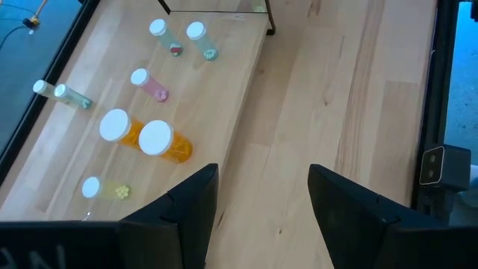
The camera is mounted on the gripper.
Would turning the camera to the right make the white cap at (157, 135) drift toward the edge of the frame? yes
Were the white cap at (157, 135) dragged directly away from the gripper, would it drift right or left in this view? left
